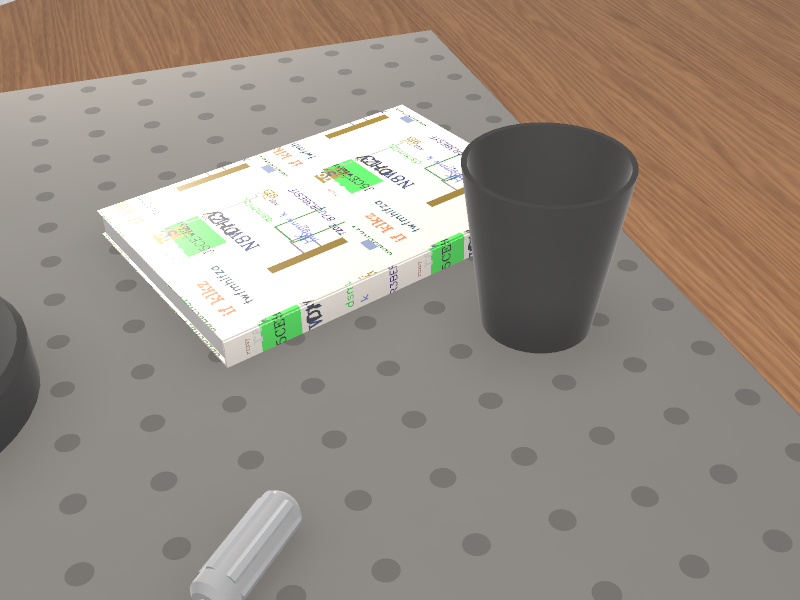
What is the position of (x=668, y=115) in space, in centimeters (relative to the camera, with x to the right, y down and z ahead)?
(71.3, -49.0, 261.7)

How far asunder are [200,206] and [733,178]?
198.1cm

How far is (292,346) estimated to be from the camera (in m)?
0.528

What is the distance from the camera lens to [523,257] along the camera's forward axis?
475 mm

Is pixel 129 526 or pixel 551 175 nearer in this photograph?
pixel 129 526

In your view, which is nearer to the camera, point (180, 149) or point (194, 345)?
point (194, 345)

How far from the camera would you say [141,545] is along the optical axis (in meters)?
0.422

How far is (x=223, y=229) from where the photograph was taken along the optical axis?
1.930 feet

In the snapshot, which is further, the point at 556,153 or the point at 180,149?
the point at 180,149

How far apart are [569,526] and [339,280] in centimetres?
19.3

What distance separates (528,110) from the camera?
2655 millimetres

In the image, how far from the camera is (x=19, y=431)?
47.3 centimetres

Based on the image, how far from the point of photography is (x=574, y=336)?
1.698 ft

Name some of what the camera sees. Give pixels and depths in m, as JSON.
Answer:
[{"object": "book", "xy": [300, 231], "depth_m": 0.585}]

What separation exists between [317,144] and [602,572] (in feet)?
1.216

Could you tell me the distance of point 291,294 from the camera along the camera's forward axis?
535 millimetres

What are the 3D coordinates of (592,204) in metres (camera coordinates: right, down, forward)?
(0.089, -0.044, 0.453)

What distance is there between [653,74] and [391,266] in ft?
8.089
